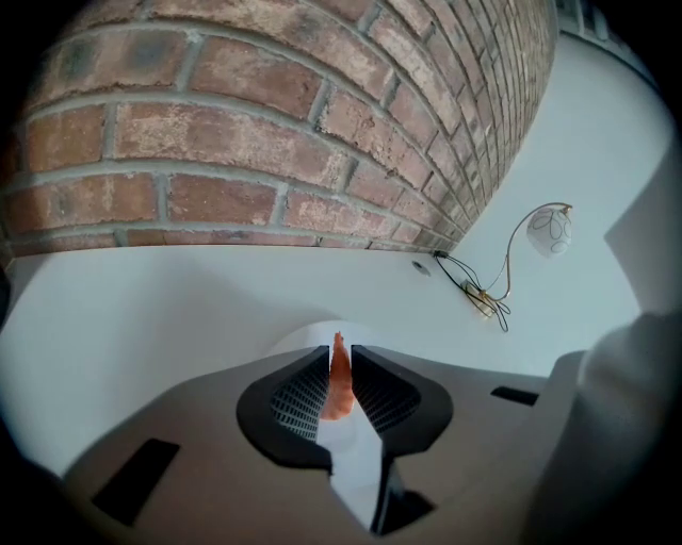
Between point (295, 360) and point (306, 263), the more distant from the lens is point (306, 263).
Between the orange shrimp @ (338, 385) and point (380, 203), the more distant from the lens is point (380, 203).
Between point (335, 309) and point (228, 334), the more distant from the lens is point (335, 309).
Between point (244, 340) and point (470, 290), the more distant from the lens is point (470, 290).
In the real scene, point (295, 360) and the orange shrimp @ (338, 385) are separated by 4 centimeters, point to point.
